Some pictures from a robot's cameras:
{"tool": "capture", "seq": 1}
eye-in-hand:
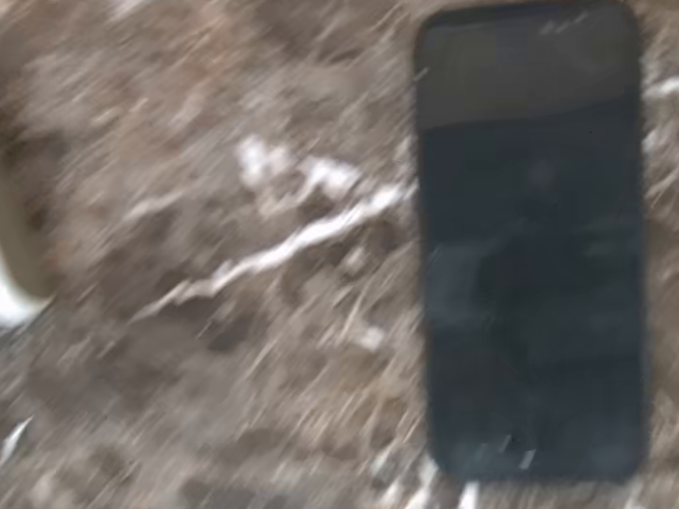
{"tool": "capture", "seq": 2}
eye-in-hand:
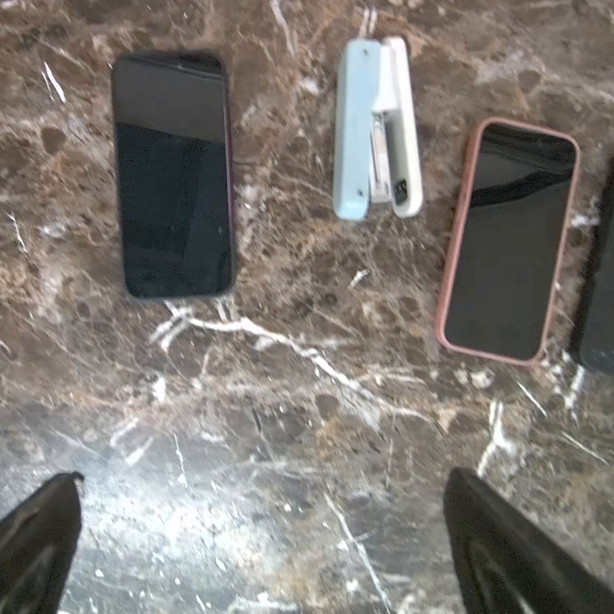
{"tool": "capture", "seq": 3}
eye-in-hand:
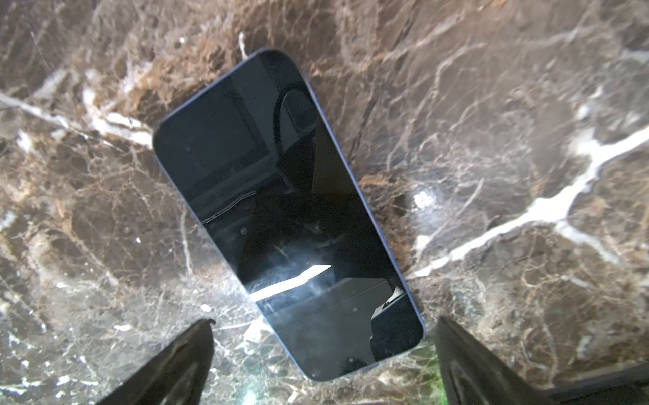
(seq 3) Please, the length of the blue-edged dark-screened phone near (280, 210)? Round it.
about 15 centimetres

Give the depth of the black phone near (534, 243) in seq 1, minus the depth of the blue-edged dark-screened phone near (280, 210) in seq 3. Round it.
11 centimetres

